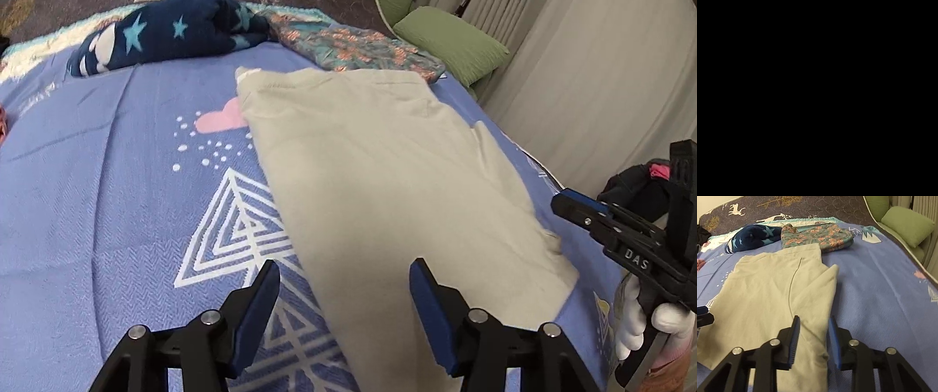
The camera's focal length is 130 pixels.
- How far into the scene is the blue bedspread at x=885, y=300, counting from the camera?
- 219 millimeters
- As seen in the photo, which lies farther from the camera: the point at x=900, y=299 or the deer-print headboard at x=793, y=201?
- The deer-print headboard at x=793, y=201
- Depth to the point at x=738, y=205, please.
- 882 millimeters
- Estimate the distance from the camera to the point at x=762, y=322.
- 177 millimeters
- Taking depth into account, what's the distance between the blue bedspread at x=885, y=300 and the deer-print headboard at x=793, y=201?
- 1129 millimeters
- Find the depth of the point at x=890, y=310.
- 204 millimeters
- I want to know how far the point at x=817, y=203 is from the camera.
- 887 millimeters
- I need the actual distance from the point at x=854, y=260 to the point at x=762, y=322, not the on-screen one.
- 260 millimeters
